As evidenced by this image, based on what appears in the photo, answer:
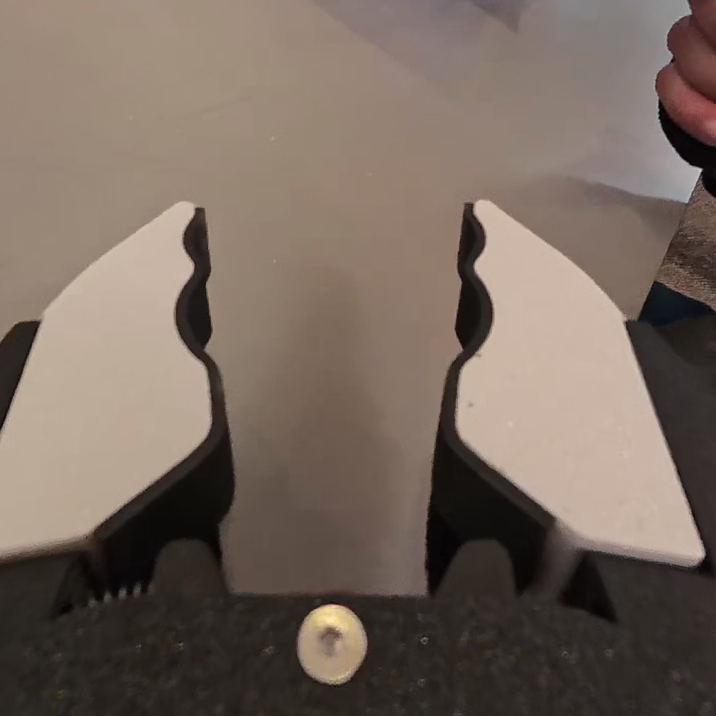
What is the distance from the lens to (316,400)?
0.203 metres

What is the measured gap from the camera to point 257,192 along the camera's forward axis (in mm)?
229

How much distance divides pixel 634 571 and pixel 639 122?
315 mm

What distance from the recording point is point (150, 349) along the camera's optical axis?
3.34 inches

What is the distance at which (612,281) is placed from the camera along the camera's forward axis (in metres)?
0.255

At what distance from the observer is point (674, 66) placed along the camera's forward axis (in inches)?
9.18

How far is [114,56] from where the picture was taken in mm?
238

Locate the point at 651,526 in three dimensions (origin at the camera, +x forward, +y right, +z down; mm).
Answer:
(68, 32, 17)

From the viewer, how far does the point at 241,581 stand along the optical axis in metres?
0.178

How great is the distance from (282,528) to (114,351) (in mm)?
114

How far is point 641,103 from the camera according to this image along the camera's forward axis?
1.029 ft

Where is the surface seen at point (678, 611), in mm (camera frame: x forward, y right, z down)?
(62, 31, 23)

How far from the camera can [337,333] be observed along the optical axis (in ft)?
0.701

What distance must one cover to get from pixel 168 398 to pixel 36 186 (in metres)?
0.177

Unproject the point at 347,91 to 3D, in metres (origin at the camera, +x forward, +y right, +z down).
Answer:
(0.264, -0.006, -0.135)
